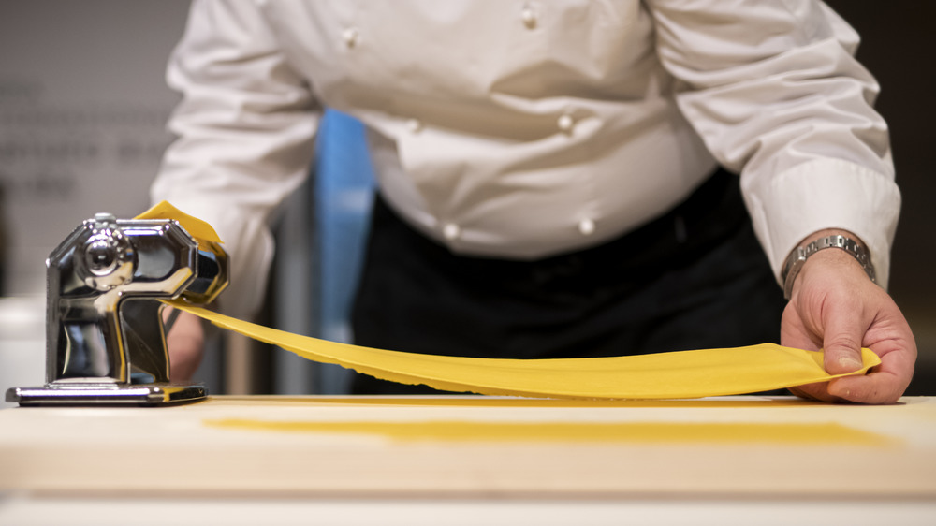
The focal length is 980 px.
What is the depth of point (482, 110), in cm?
112.0
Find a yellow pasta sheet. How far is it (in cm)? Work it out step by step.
Position in the image: (549, 371)
Edge pixels: (173, 303), (864, 371)
Size in pixels = √((864 − 173)² + (371 − 303)²) = 694 px
Physical size ≈ 51.8 cm
Distance = focal length × physical size / size in pixels = 980 × 51.8 / 694 = 73.1 cm
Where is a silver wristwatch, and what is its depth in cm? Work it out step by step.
Position in the image: (822, 245)
Edge pixels: (783, 268), (867, 250)
Size in pixels = √((867 − 783)² + (268 − 250)²) = 86 px
Physical size ≈ 7.5 cm
Distance = focal length × physical size / size in pixels = 980 × 7.5 / 86 = 85.5 cm
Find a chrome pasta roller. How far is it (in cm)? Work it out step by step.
Position in the image: (119, 311)
Edge pixels: (65, 404), (173, 221)
Size in pixels = √((173 − 65)² + (404 − 221)²) = 212 px
Physical size ≈ 15.9 cm
Distance = focal length × physical size / size in pixels = 980 × 15.9 / 212 = 73.5 cm
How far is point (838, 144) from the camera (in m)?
0.921
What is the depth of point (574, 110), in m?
1.096
